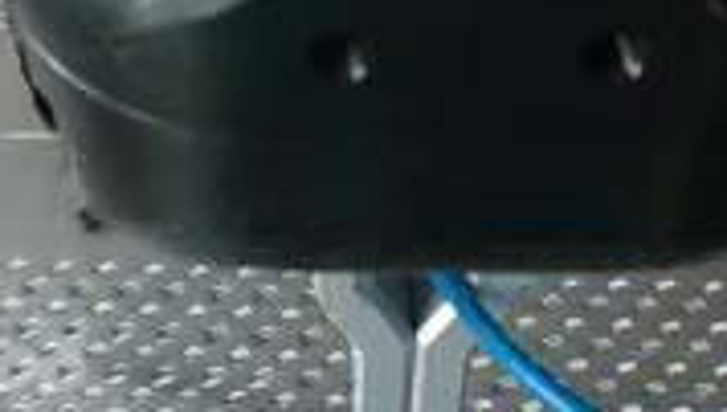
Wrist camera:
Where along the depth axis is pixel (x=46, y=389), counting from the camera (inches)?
20
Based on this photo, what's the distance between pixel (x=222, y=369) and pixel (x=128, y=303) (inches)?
2
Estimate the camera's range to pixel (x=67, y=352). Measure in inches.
20
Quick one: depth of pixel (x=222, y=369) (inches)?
20
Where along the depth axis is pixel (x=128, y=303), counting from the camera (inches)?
21
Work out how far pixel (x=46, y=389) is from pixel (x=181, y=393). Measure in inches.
2
